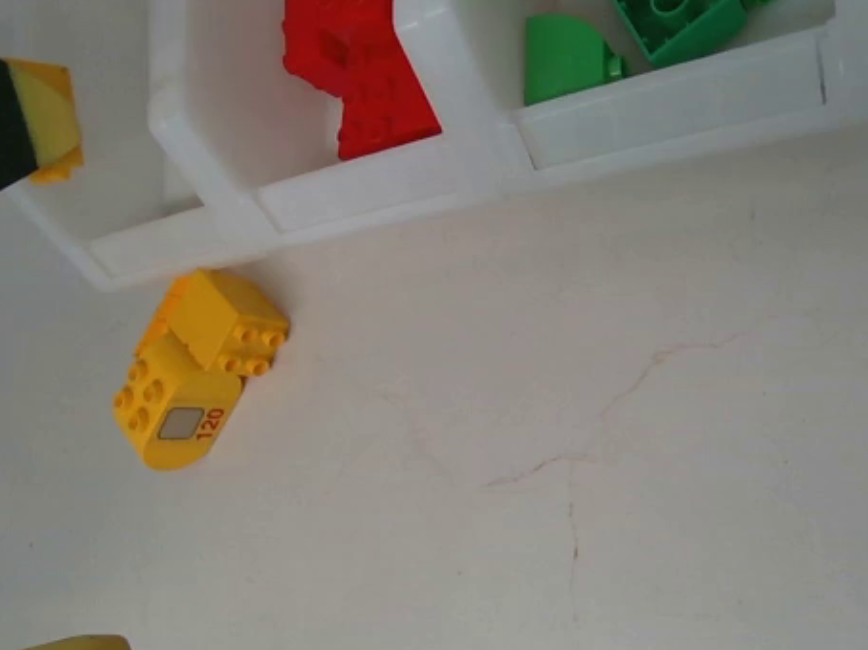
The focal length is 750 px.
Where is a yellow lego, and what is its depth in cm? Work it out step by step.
Location: (173, 406)
Opposite edges: (128, 378), (217, 438)
Span in pixels = √((217 − 128)² + (438 − 378)²) = 107 px
Real span ≈ 4.9 cm
Distance = focal length × real span ÷ span in pixels = 750 × 4.9 ÷ 107 = 34.3 cm
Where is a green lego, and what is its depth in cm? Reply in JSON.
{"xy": [679, 4], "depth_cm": 23.6}
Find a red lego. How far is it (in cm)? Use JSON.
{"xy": [343, 48], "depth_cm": 31.4}
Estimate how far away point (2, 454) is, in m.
0.483
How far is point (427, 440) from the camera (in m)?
0.308
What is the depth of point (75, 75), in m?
0.366
